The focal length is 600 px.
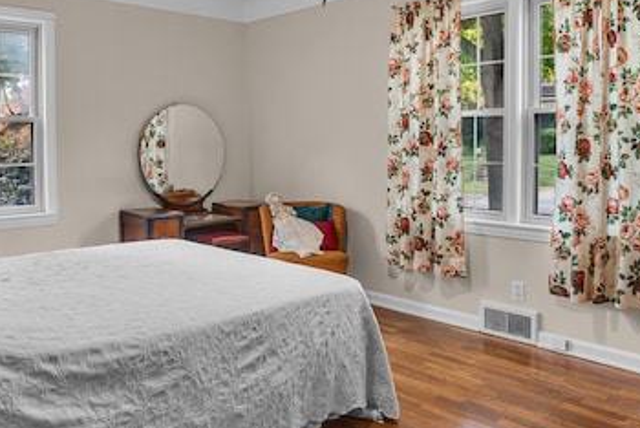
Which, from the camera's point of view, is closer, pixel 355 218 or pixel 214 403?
pixel 214 403

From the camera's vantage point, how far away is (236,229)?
4.87 m

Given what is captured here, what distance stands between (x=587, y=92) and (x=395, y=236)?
5.18 ft

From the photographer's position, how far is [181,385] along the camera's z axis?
6.74 feet

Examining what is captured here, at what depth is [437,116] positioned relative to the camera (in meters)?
4.11

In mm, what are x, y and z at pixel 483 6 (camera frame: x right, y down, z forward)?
(1070, -1377, 4016)

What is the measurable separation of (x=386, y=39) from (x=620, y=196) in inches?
75.1

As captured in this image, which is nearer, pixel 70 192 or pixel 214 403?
pixel 214 403

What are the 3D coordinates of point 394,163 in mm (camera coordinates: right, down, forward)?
(517, -369, 4382)

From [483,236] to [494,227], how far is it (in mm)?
103

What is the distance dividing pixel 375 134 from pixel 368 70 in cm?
49

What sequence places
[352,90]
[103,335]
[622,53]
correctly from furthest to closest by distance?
[352,90], [622,53], [103,335]

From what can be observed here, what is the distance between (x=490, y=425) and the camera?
2.85 m

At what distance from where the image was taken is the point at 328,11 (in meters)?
4.77

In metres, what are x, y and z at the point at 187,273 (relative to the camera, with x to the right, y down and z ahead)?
(-0.62, 0.27, 2.77)

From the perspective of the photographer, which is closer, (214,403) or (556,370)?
(214,403)

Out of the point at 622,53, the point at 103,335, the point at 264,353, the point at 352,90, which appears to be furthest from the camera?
the point at 352,90

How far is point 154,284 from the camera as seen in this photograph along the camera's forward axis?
2.56 meters

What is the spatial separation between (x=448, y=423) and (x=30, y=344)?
1.86 m

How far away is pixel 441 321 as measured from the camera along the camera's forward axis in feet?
14.3

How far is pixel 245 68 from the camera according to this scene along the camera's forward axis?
5495 mm

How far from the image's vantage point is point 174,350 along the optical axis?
2.04 meters

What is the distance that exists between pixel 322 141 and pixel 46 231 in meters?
2.25
